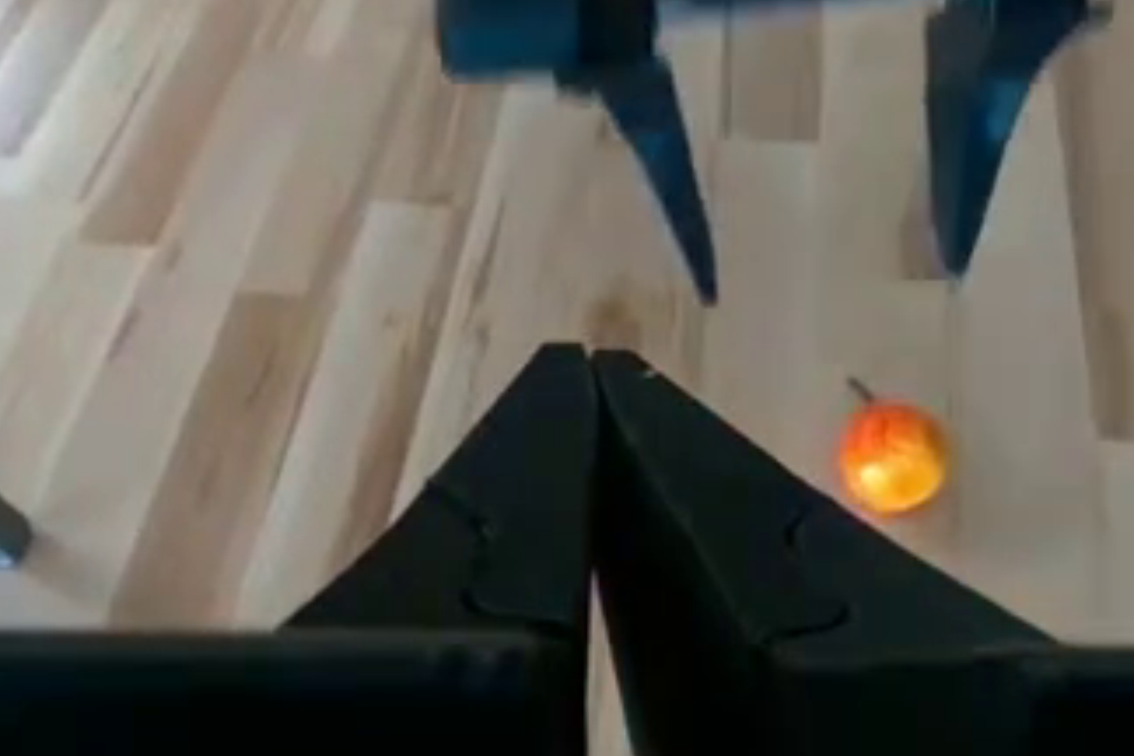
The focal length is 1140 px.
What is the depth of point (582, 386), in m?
0.095
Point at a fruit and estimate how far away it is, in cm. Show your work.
Position in the image: (890, 460)
Edges: (837, 442), (947, 462)
Size in pixels = sqrt((947 - 837)^2 + (462 - 442)^2) = 112 px
Physical size: about 3.2 cm
Distance = focal length * physical size / size in pixels = 1140 * 3.2 / 112 = 32.6 cm
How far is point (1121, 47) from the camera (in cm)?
45.7
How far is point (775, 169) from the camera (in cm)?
44.9
